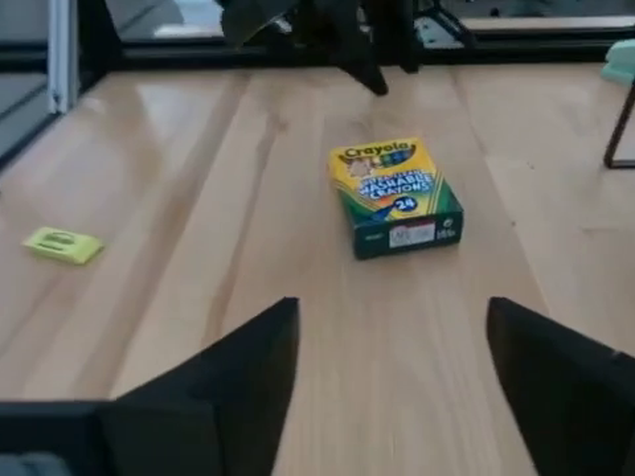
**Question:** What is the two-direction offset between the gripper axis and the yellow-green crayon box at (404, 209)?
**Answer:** The gripper should go 2.3 cm to the right and 2.2 cm down.

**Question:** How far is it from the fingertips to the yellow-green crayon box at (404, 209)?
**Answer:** Looks like 16.8 cm.

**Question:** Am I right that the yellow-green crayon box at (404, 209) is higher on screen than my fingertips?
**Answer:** Yes.

